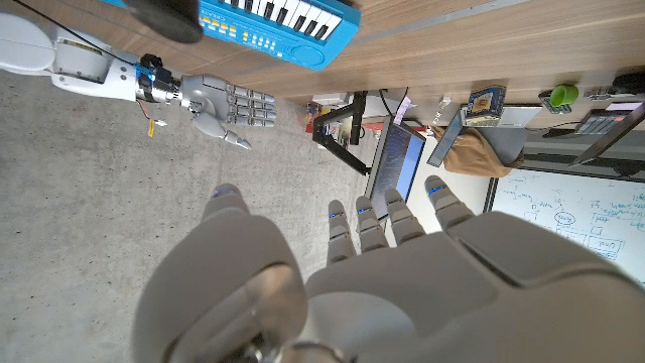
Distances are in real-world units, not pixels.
Input: Compute the norm of the vector from point 482,29 to point 453,92.
Output: About 41.2 centimeters
Input: Based on this photo, what's the distance between point 400,185 and point 350,125?
Output: About 43.6 centimeters
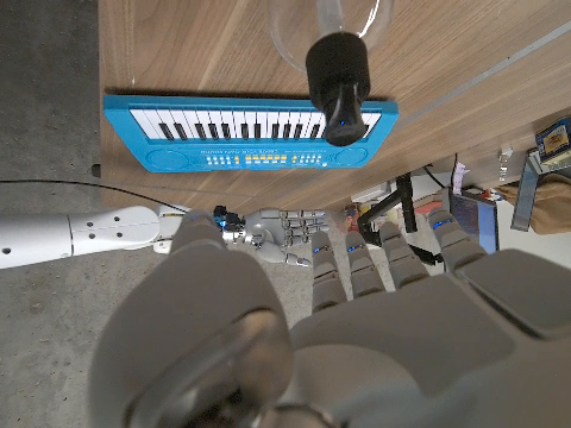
Input: Compute the norm of the vector from point 259,192 to point 441,146.
Output: About 52.0 centimeters
Input: Based on this photo, what's the distance between point 245,65 and point 356,157?
Output: About 26.2 centimeters
